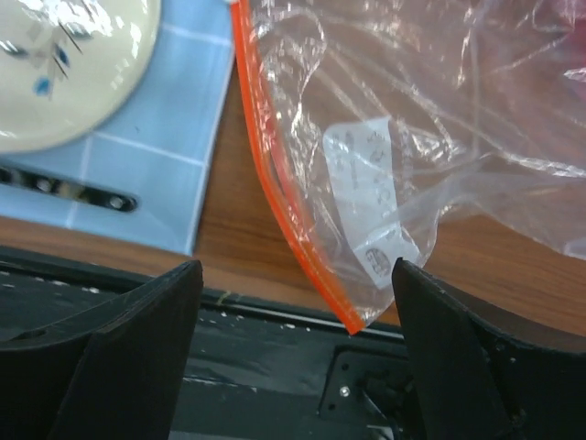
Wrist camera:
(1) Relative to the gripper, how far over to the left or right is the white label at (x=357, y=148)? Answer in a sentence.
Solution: I'd say 2 inches to the right.
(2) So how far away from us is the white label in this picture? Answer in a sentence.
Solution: The white label sits about 11 inches away.
